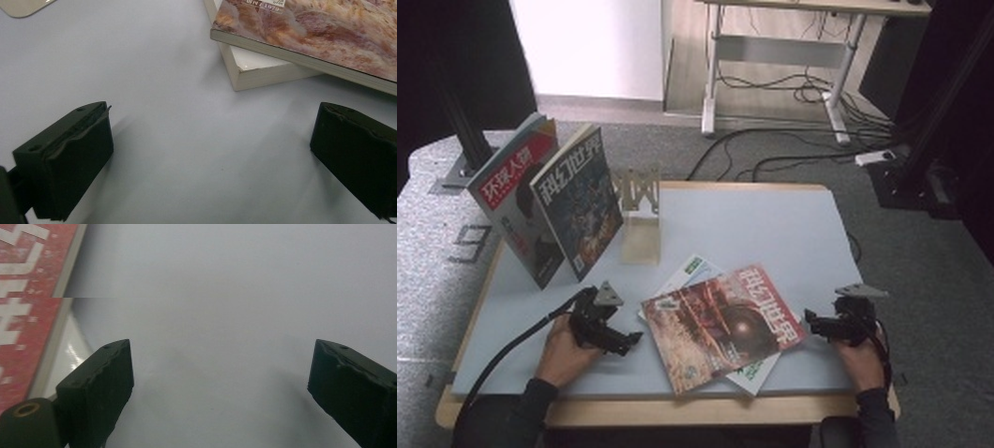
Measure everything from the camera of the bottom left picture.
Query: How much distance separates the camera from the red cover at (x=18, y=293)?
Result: 10.2 cm
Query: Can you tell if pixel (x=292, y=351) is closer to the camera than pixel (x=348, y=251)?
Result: yes
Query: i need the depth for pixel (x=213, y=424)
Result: 9.6 cm
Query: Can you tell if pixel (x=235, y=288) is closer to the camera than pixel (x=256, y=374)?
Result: no
